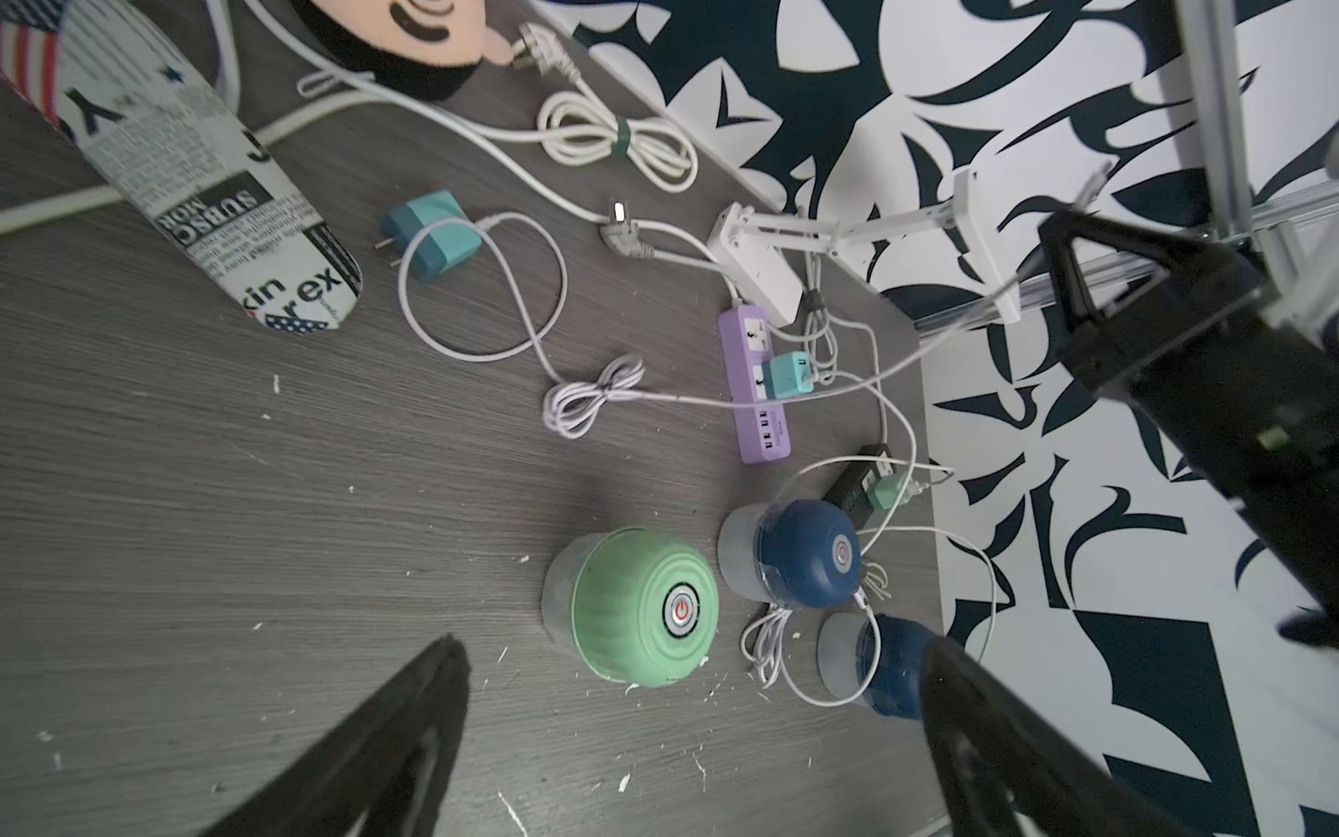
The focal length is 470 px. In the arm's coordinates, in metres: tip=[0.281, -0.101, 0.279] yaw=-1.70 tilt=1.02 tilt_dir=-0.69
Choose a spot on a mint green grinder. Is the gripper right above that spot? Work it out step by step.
Mint green grinder: at (630, 605)
Spot straight below the gripper: (399, 609)
Offset right in the image ≈ 0.091 m
Offset up in the image ≈ 0.003 m
Image right, in the arm's axes = (cos(yaw), sin(yaw)) = (cos(-1.70), sin(-1.70)) = (-0.129, -0.992)
Image up, in the arm's axes = (-sin(yaw), cos(yaw)) = (0.992, -0.129)
Move = offset right × image right + offset up × image up = 0.091 × (-0.129, -0.992) + 0.003 × (0.992, -0.129) = (-0.009, -0.091) m
New position = tip + move = (0.281, -0.101) + (-0.009, -0.091) = (0.272, -0.192) m
Length of the move = √((-0.009)² + (-0.091)²) = 0.091 m
Lined up (within 0.02 m)? 0.091 ≥ 0.02, so no
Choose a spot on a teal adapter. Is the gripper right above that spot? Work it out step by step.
Teal adapter: at (453, 242)
Spot straight below the gripper: (399, 609)
Offset right in the image ≈ -0.014 m (measured in the arm's xy plane; from this camera angle, the point appears right of the landing spot)
Offset up in the image ≈ 0.212 m
Image right, in the arm's axes = (cos(yaw), sin(yaw)) = (cos(-1.70), sin(-1.70)) = (-0.129, -0.992)
Image up, in the arm's axes = (-sin(yaw), cos(yaw)) = (0.992, -0.129)
Move = offset right × image right + offset up × image up = -0.014 × (-0.129, -0.992) + 0.212 × (0.992, -0.129) = (0.212, -0.013) m
New position = tip + move = (0.281, -0.101) + (0.212, -0.013) = (0.493, -0.114) m
Length of the move = √(0.212² + (-0.013)²) = 0.212 m
Lined up (within 0.02 m)? 0.212 ≥ 0.02, so no
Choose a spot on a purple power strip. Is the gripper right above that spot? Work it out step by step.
Purple power strip: at (746, 344)
Spot straight below the gripper: (399, 609)
Offset right in the image ≈ 0.275 m
Offset up in the image ≈ 0.235 m
Image right, in the arm's axes = (cos(yaw), sin(yaw)) = (cos(-1.70), sin(-1.70)) = (-0.129, -0.992)
Image up, in the arm's axes = (-sin(yaw), cos(yaw)) = (0.992, -0.129)
Move = offset right × image right + offset up × image up = 0.275 × (-0.129, -0.992) + 0.235 × (0.992, -0.129) = (0.198, -0.303) m
New position = tip + move = (0.281, -0.101) + (0.198, -0.303) = (0.479, -0.404) m
Length of the move = √(0.198² + (-0.303)²) = 0.362 m
Lined up (within 0.02 m)? 0.362 ≥ 0.02, so no
